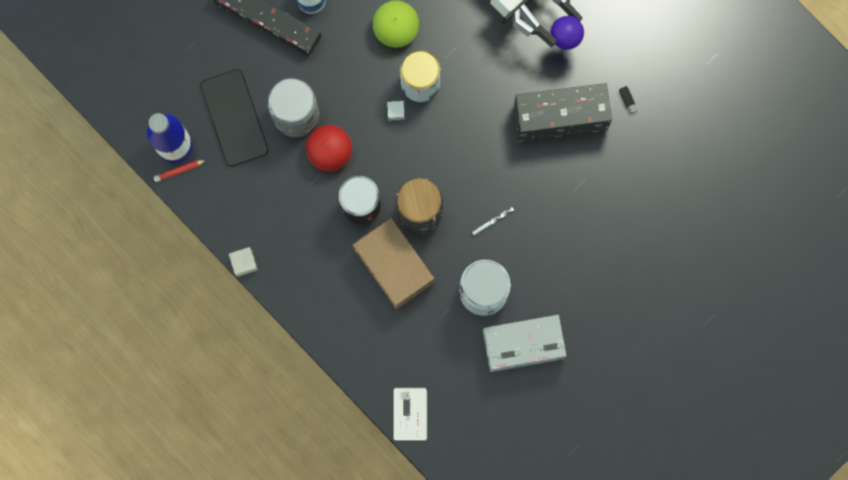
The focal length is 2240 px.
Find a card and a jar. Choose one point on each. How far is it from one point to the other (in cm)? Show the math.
Card: pixel (410, 414), depth ≈ 373.8 cm
Jar: pixel (293, 107), depth ≈ 366.0 cm
Difference across the image ≈ 54.2 cm
Depth difference = 373.8 - 366.0 = 7.8 cm
Straight-line distance = sqrt(difference across the image^2 + depth difference^2) = sqrt(54.2^2 + 7.8^2) = 54.8 cm
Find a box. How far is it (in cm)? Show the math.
Position in the image: (393, 263)
Edge pixels: (371, 232), (415, 294)
Size in pixels = sqrt((415 - 371)^2 + (294 - 232)^2) = 76 px
Physical size ≈ 12.6 cm
Depth = focal length * physical size / size in pixels = 2240 * 12.6 / 76 = 371.4 cm
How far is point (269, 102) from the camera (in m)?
3.662
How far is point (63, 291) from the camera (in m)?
4.416
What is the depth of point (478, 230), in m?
3.767
